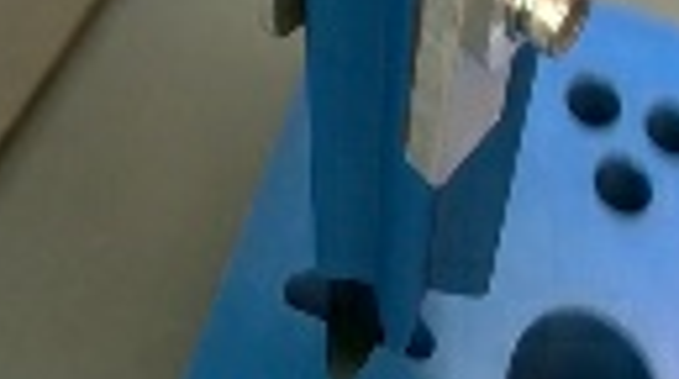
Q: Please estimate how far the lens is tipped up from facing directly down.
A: 36 deg
